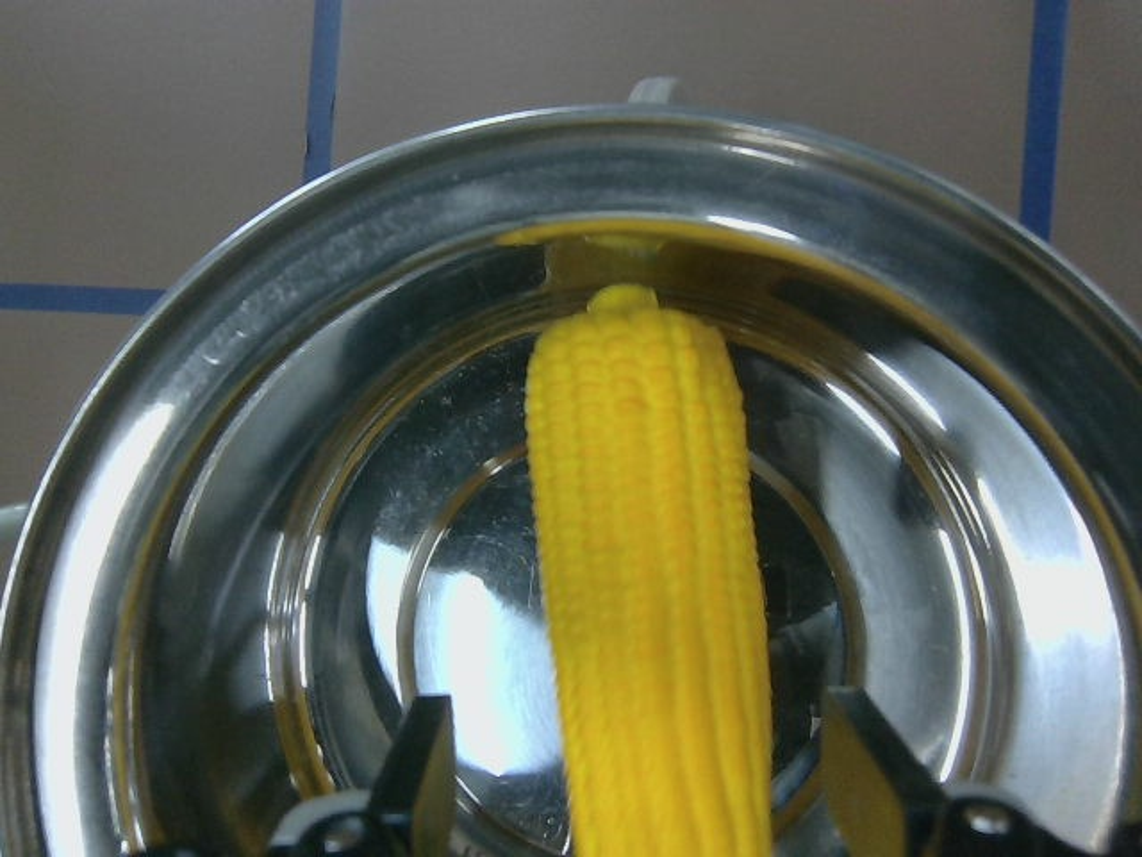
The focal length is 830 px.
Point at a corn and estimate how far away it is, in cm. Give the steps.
Location: (636, 420)
Edges: (543, 586), (756, 563)
Size in pixels = √((756 - 543)² + (586 - 563)²) = 214 px
Real size ≈ 5.1 cm
Depth = focal length × real size / size in pixels = 830 × 5.1 / 214 = 19.8 cm
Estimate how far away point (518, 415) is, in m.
0.24
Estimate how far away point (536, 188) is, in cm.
17.1
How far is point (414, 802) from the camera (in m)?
0.12
